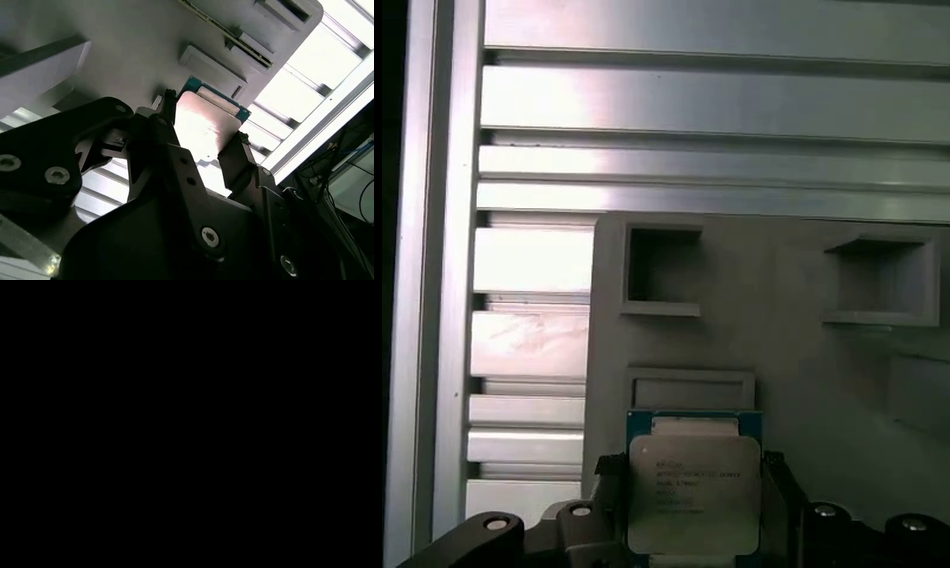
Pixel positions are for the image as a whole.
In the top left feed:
how far is it pixel (x=279, y=46) to the chip at (x=204, y=120)
Use a full sentence. The straight-line distance between pixel (x=279, y=46) and the chip at (x=204, y=120) is 96 mm.
From this vantage point, how far off is pixel (x=352, y=230)? Use a full sentence. The distance between the camera and pixel (x=352, y=230) comes out to 1472 mm.
Can you see whether pixel (x=367, y=204) or the chip at (x=204, y=120) is farther from the camera? Use a full sentence. Of pixel (x=367, y=204) and the chip at (x=204, y=120), the one with the larger depth is pixel (x=367, y=204).
300 mm — is pixel (x=238, y=104) closer than that to the camera? Answer yes or no. Yes
Is the gap between the camera and pixel (x=279, y=46) smaller than 380 mm? Answer yes or no. Yes
How much distance separates the camera from pixel (x=237, y=113)? Use a full sentence. In camera coordinates, pixel (x=237, y=113) has a depth of 140 mm.
How far off is pixel (x=286, y=29) from whoever took this picture? Use a full sentence. Pixel (x=286, y=29) has a depth from the camera of 174 mm.
For this image, determine the depth of pixel (x=93, y=89). Use a full sentence. From the lens, pixel (x=93, y=89) is about 206 mm away.
